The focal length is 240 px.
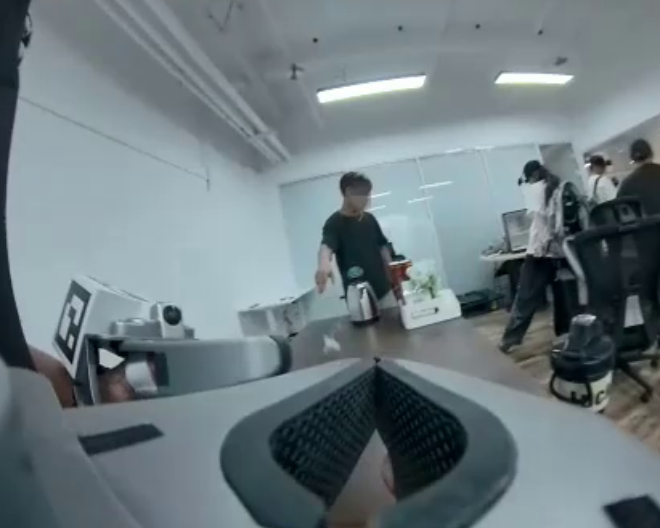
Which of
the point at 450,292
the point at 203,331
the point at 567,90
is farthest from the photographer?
the point at 567,90

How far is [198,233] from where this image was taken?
7.283 feet

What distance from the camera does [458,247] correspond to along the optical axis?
326.9cm

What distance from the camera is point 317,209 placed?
3.641 metres

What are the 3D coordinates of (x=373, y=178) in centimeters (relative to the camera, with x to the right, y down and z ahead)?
(62.8, -128.6, 347.1)

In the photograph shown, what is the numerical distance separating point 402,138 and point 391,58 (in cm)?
119.9

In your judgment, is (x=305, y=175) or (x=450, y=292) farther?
(x=305, y=175)

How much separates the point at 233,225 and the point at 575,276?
3198 millimetres

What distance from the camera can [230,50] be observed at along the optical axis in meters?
2.145

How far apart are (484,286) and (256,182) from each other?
3.815 m

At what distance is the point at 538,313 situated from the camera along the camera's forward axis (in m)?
2.164

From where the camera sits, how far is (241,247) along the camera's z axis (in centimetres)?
288.7

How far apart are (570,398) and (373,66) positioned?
12.313ft

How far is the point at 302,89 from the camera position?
7.598 ft

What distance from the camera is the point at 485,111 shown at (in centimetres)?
302.2

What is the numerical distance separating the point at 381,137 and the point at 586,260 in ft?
10.857

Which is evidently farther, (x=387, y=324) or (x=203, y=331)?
(x=203, y=331)

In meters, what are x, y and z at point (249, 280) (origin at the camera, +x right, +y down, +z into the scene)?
(-0.956, 0.195, 2.917)

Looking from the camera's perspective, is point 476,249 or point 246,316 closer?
point 246,316

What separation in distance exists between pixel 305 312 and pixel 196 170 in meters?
2.395

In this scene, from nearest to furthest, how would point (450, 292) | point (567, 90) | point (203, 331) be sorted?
1. point (450, 292)
2. point (203, 331)
3. point (567, 90)

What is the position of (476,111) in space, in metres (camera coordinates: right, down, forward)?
(2.324, -2.527, 3.055)

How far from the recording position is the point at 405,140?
3324 millimetres
